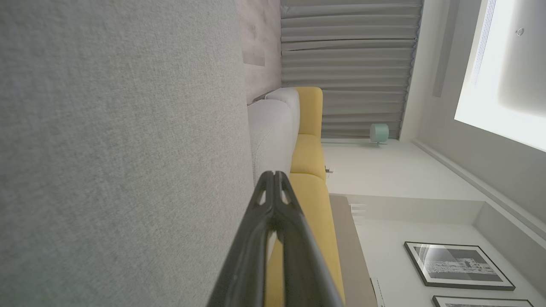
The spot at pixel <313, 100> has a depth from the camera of 2.766 m.
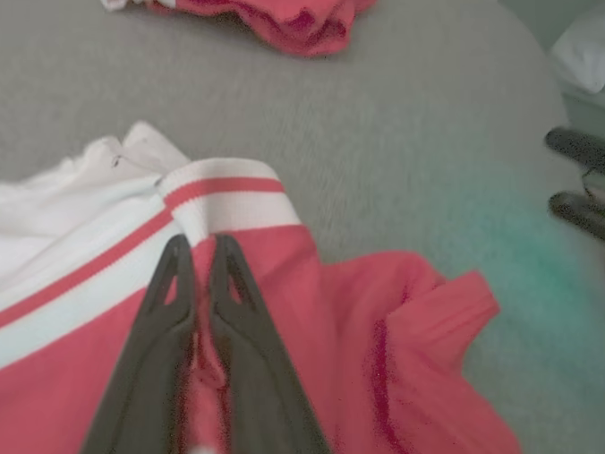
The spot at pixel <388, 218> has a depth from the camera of 0.234 m.
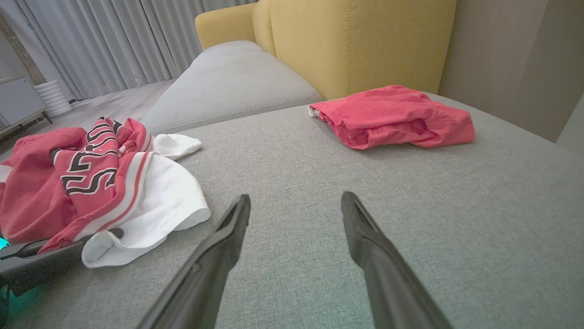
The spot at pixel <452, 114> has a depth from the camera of 0.250 m.
